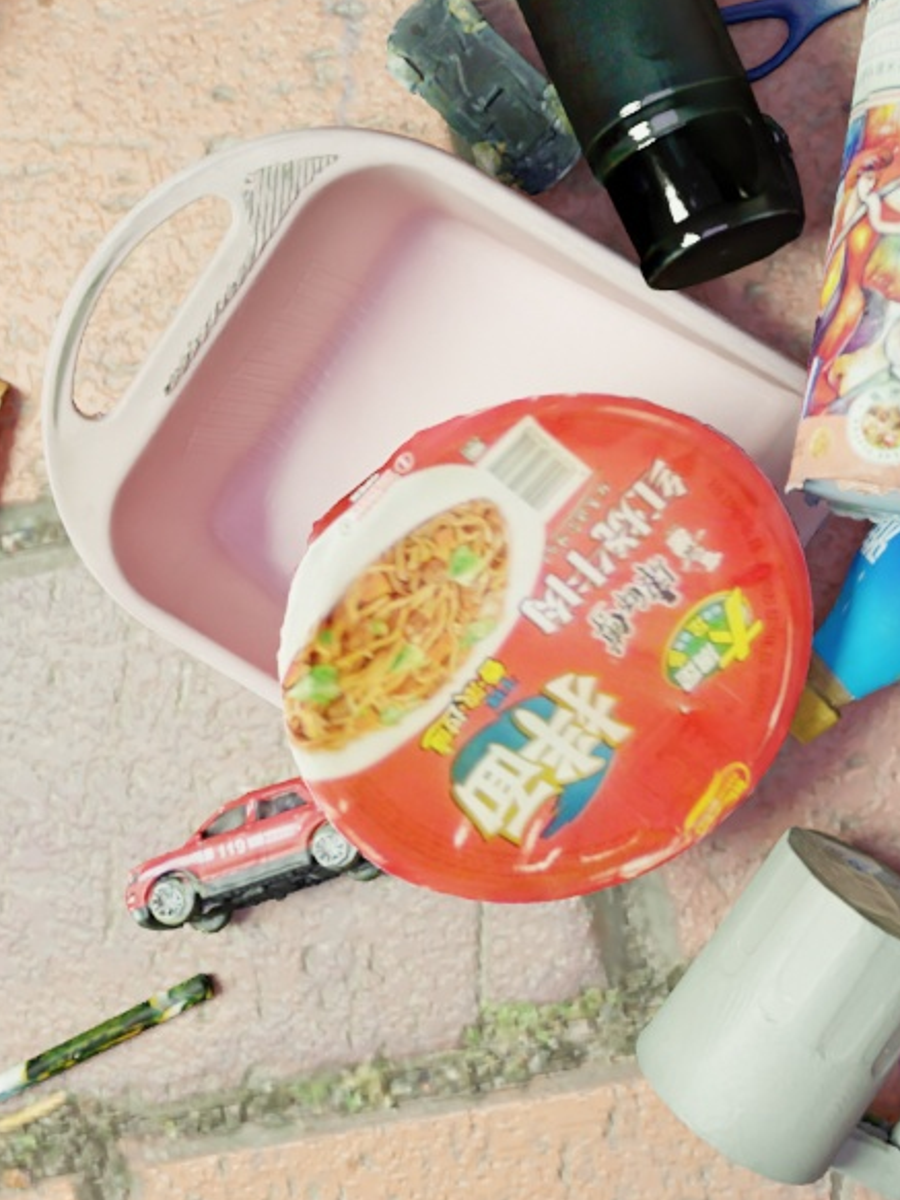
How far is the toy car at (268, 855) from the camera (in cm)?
75.6
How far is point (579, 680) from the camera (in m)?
0.65
